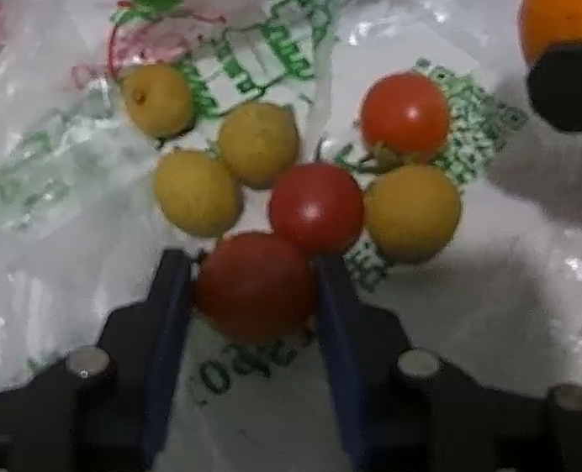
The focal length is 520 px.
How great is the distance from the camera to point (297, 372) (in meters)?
0.133

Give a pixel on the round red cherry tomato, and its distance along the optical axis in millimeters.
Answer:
(256, 297), 115 millimeters

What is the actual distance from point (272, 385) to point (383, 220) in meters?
0.052

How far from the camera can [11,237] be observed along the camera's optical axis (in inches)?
6.47

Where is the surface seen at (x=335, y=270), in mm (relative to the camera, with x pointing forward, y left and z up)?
(115, -10, -8)

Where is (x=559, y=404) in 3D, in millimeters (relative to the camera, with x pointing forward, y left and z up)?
(73, -43, -29)

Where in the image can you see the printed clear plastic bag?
(251, 33)

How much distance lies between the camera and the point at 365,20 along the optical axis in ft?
0.615

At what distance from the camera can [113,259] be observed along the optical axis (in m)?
0.158

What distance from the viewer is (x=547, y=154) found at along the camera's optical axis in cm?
14.9

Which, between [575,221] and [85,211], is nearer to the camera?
[575,221]

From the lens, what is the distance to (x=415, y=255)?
0.434 feet

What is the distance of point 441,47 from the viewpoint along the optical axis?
0.583 ft

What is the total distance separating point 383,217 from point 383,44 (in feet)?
0.284

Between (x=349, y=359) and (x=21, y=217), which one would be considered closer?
(x=349, y=359)

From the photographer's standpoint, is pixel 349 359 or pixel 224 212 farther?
pixel 224 212

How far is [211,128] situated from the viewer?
0.178m

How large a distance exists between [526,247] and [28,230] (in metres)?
0.163

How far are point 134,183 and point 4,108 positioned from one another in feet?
0.192
